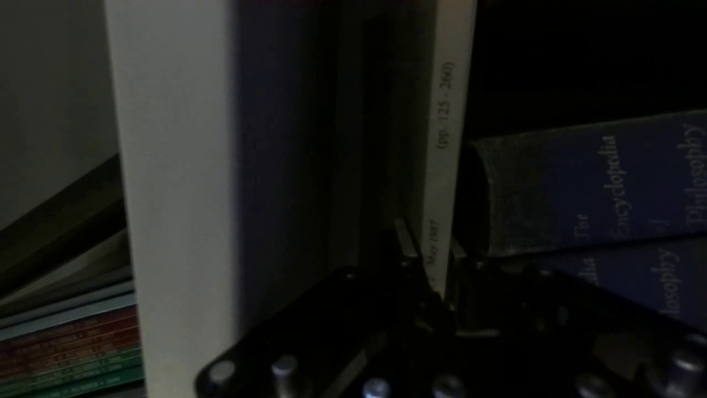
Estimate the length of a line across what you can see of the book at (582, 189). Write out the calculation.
Actual size: about 4.6 cm
Edges: (575, 126), (590, 245)
Size in pixels = sqrt((590 - 575)^2 + (245 - 126)^2) = 120 px
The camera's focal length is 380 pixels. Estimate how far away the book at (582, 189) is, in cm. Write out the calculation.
Distance = focal length * actual size / size in pixels = 380 * 4.6 / 120 = 14.6 cm
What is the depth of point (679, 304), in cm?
14.8
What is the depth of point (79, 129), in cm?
38.1
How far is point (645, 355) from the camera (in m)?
0.09
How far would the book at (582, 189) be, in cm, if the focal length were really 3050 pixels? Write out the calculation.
Distance = focal length * actual size / size in pixels = 3050 * 4.6 / 120 = 116.9 cm
